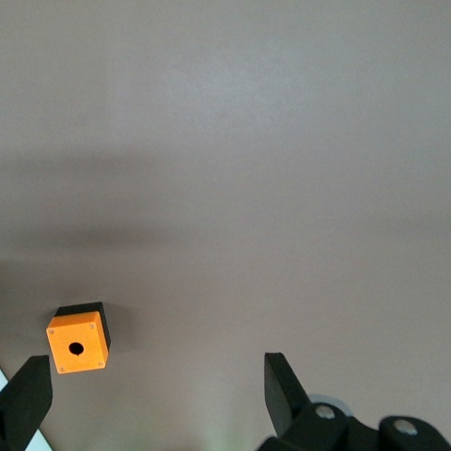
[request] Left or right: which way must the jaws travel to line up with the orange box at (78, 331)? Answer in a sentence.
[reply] Relative to the end effector, the orange box at (78, 331) falls on the left.
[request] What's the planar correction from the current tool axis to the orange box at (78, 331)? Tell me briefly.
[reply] Move 13.4 cm left and 13.1 cm down.
